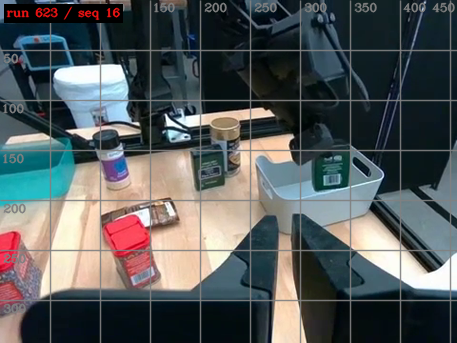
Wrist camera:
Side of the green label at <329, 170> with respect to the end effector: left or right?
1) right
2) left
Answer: 1
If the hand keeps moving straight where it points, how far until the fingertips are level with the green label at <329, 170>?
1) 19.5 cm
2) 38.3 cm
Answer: 2
